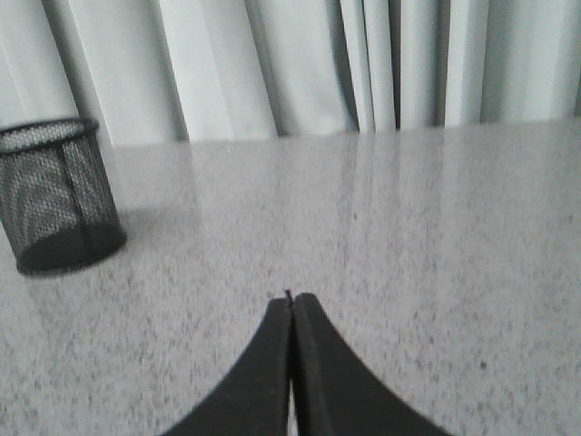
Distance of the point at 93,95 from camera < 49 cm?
No.
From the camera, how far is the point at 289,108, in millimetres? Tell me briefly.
The point at 289,108 is at a depth of 645 mm.
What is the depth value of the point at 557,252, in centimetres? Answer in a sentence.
The camera sees the point at 557,252 at a depth of 29.5 cm.
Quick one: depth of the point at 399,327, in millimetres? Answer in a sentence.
The camera is separated from the point at 399,327 by 244 mm.
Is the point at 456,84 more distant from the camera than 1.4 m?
No.
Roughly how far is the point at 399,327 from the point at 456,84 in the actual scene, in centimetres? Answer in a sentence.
The direct distance between the point at 399,327 and the point at 456,84 works out to 42.9 cm.
